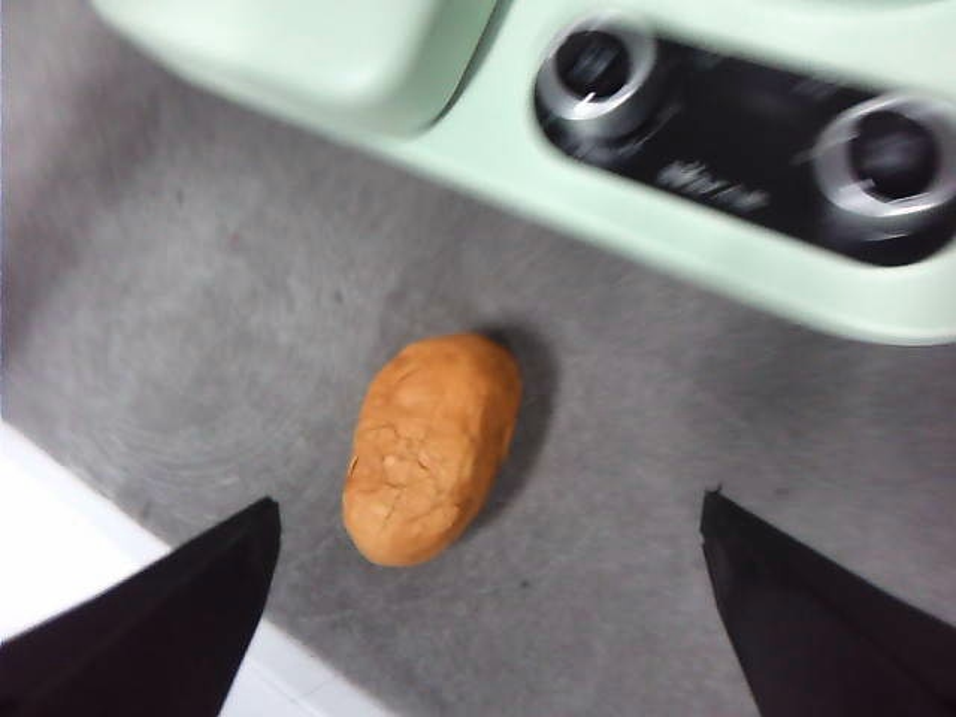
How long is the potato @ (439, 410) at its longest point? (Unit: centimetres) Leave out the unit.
8.6
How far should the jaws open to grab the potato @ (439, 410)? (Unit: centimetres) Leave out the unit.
5.4
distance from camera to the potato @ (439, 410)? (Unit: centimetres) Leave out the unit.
23.6
